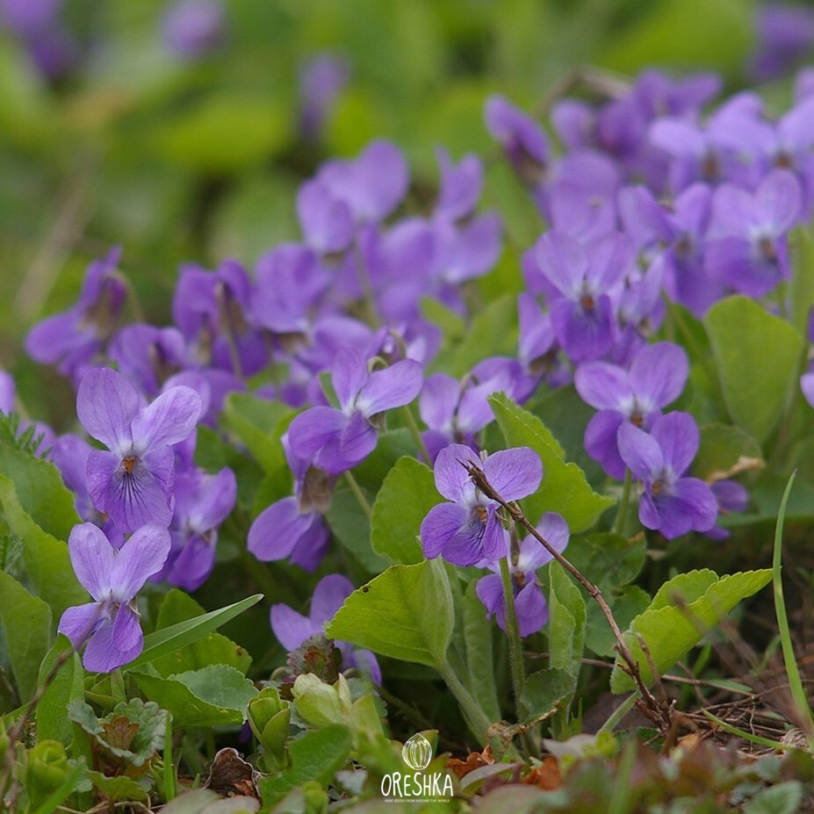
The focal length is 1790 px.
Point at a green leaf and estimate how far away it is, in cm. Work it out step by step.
Pixel: (684, 617)
Edge pixels: (610, 679), (767, 568)
Span in pixels = sqrt((767 - 610)**2 + (679 - 568)**2) = 192 px
Physical span ~ 2.8 cm
Depth = focal length * physical span / span in pixels = 1790 * 2.8 / 192 = 26.1 cm
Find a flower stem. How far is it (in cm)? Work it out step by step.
Pixel: (513, 634)
Edge pixels: (504, 557), (518, 715)
Span in pixels = sqrt((518 - 504)**2 + (715 - 557)**2) = 159 px
Physical span ~ 2.4 cm
Depth = focal length * physical span / span in pixels = 1790 * 2.4 / 159 = 27.0 cm
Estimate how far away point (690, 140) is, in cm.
35.3
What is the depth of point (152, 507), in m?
0.266
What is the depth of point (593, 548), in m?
0.283
